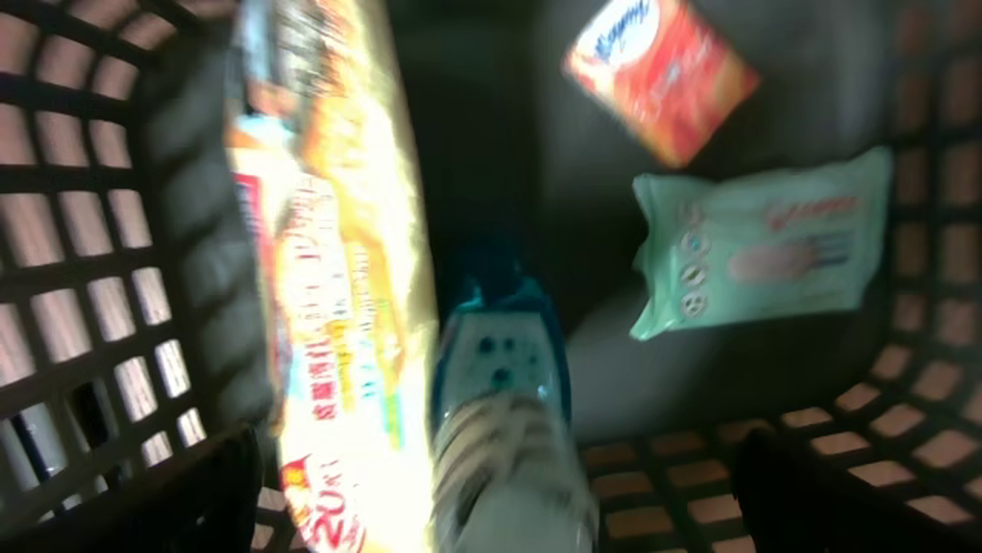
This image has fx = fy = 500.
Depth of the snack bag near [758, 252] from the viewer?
The distance from the camera to the snack bag near [758, 252] is 0.238 m.

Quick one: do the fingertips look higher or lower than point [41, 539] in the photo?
The fingertips are higher in the photo.

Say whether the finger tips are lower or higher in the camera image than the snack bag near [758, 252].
The finger tips are lower in the camera image.

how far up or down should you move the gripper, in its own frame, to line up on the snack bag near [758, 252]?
For the arm to point straight at the snack bag near [758, 252], its up/down shift in the gripper's own frame is 0.022 m down.

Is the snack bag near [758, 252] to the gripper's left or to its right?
Relative to my fingers, the snack bag near [758, 252] is on my right.

